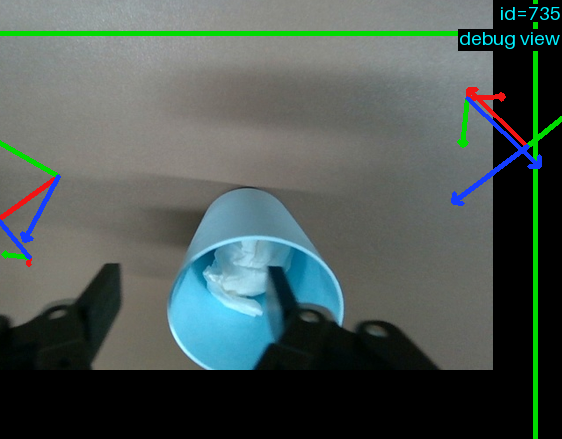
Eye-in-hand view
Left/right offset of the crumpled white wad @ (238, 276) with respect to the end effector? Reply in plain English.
Approximately 0.02 m right.
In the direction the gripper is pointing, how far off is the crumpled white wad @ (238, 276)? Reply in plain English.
Around 0.02 m to go.
